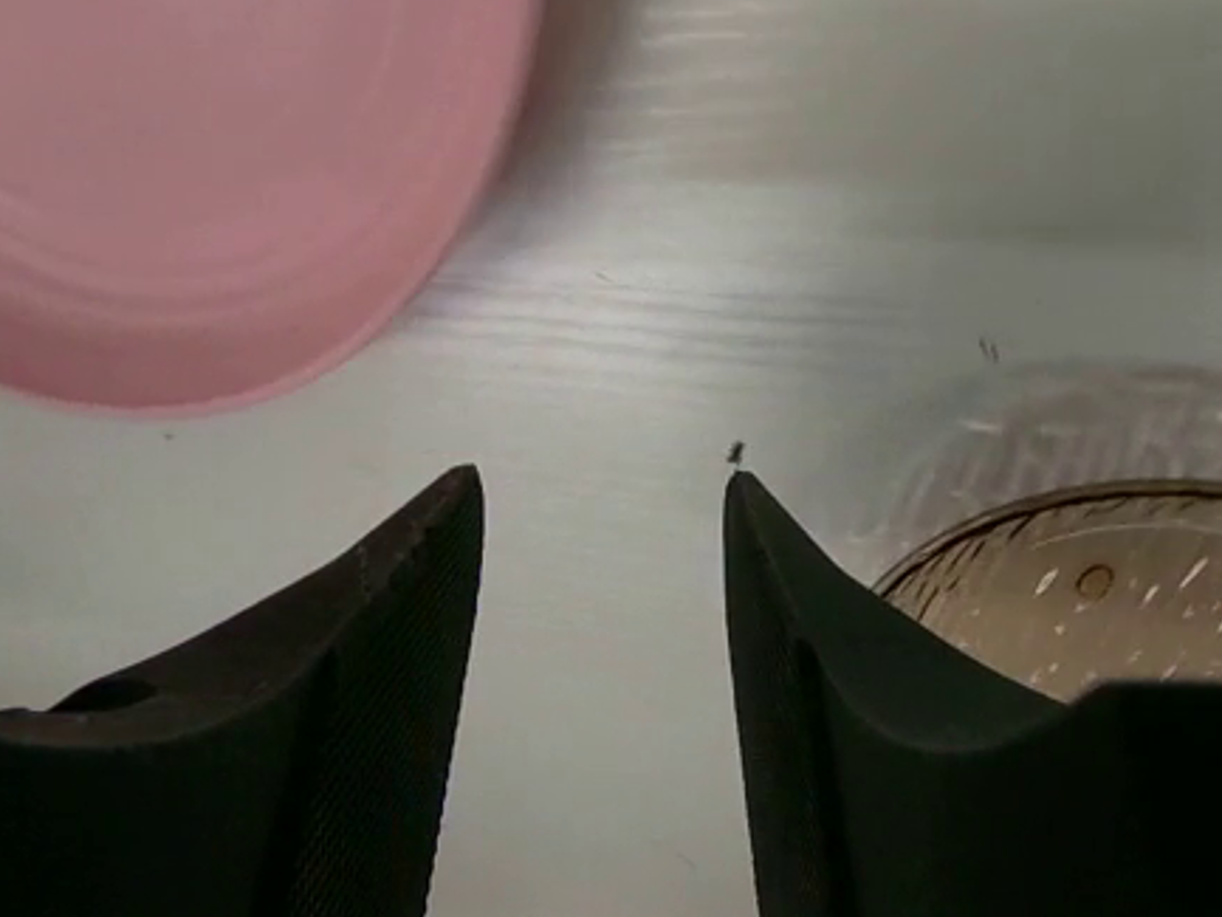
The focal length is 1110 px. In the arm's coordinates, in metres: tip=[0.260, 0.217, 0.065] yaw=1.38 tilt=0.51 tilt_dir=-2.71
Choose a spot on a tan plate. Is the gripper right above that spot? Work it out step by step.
Tan plate: at (1183, 585)
Spot straight below the gripper: (706, 331)
Error right in the image ≈ 0.085 m
Error up in the image ≈ -0.036 m
Image right, in the arm's axes = (cos(yaw), sin(yaw)) = (cos(1.38), sin(1.38)) = (0.190, 0.982)
Image up, in the arm's axes = (-sin(yaw), cos(yaw)) = (-0.982, 0.190)
Move = error right × image right + error up × image up = 0.085 × (0.190, 0.982) + (-0.036) × (-0.982, 0.190) = (0.052, 0.077) m
Goal = tip + move = (0.260, 0.217) + (0.052, 0.077) = (0.312, 0.294) m
Distance to move = √(0.052² + 0.077²) = 0.093 m
Lined up (within 0.02 m)? 0.093 ≥ 0.02, so no
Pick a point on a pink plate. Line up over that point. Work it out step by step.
Pink plate: at (86, 26)
Spot straight below the gripper: (706, 331)
Error right in the image ≈ -0.118 m
Error up in the image ≈ 0.046 m
Image right, in the arm's axes = (cos(yaw), sin(yaw)) = (cos(1.38), sin(1.38)) = (0.190, 0.982)
Image up, in the arm's axes = (-sin(yaw), cos(yaw)) = (-0.982, 0.190)
Move = error right × image right + error up × image up = -0.118 × (0.190, 0.982) + 0.046 × (-0.982, 0.190) = (-0.068, -0.107) m
Goal = tip + move = (0.260, 0.217) + (-0.068, -0.107) = (0.192, 0.110) m
Distance to move = √((-0.068)² + (-0.107)²) = 0.127 m
Lined up before the move (within 0.02 m)? 0.127 ≥ 0.02, so no
